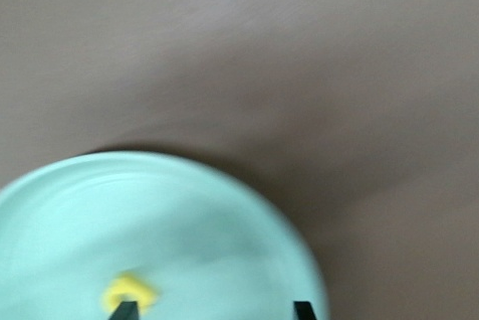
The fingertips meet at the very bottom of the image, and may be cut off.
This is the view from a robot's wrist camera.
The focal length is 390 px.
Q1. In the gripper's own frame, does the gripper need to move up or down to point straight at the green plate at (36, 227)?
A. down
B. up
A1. B

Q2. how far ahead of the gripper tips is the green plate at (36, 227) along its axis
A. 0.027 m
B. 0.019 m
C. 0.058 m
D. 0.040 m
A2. D

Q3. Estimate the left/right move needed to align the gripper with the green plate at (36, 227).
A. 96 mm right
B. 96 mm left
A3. B

